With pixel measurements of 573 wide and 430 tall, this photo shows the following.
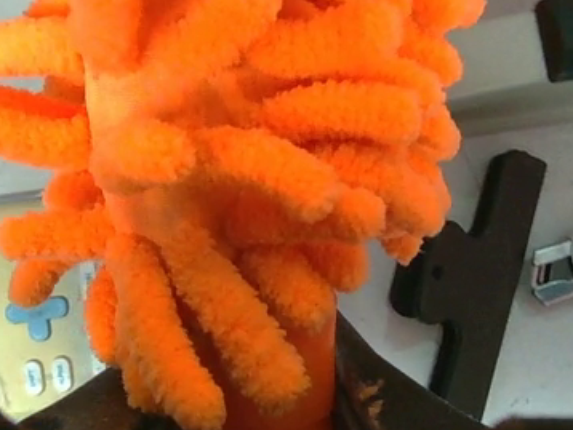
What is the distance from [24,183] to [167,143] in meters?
0.181

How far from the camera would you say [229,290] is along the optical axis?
3.20 inches

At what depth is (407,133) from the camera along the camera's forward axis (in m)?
0.080

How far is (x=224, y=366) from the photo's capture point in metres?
0.084

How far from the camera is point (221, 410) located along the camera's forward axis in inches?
3.06

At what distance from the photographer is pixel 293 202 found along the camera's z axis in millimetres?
75

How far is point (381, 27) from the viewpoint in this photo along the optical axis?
0.077 meters

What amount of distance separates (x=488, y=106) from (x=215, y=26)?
0.155 meters

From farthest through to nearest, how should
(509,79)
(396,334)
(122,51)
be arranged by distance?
(396,334) → (509,79) → (122,51)

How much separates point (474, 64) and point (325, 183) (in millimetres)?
137

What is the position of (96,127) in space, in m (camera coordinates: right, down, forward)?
(-0.024, -0.011, 0.080)

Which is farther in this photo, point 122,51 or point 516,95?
point 516,95

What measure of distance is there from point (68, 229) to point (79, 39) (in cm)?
2.7

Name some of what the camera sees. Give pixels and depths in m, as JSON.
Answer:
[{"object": "duster", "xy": [226, 90], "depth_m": 0.079}]

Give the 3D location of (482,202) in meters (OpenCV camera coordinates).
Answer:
(0.072, -0.005, 0.235)

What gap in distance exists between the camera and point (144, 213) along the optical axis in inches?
3.18

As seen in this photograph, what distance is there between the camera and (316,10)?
79 mm

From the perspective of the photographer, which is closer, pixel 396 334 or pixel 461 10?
pixel 461 10
